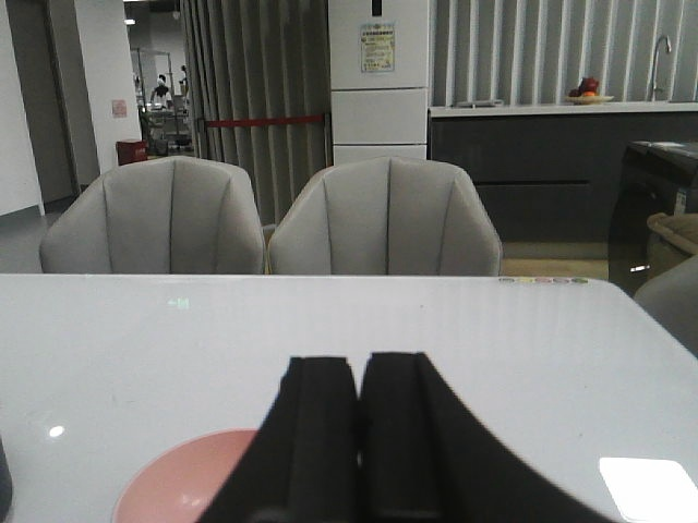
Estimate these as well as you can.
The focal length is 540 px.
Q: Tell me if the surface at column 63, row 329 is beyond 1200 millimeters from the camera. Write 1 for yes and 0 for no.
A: 0
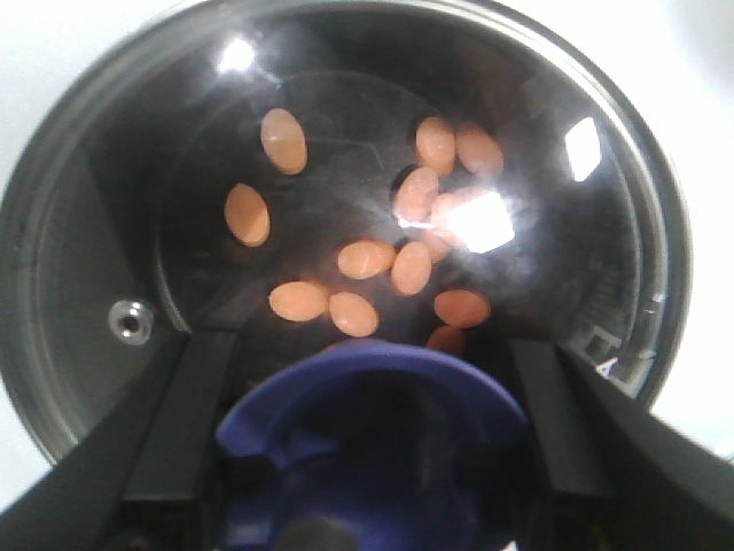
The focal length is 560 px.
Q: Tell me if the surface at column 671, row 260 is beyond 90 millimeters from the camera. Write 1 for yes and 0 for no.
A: 1
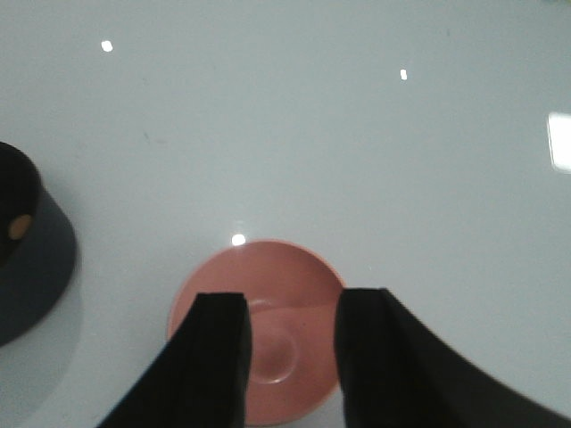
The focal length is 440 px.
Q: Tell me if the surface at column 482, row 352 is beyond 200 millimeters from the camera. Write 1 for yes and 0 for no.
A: 1
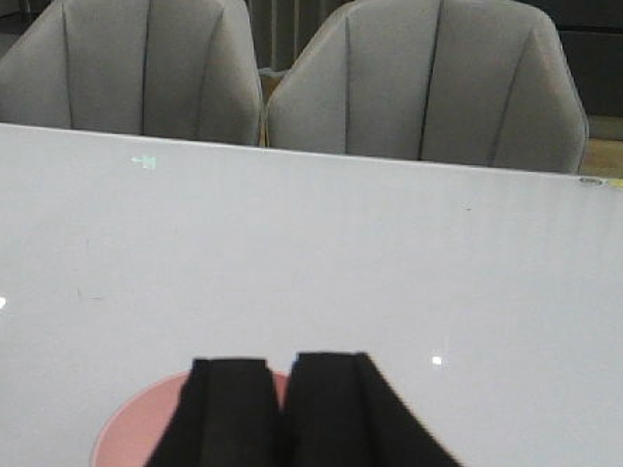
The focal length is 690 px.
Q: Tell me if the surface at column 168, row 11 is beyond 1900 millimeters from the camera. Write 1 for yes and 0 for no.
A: 0
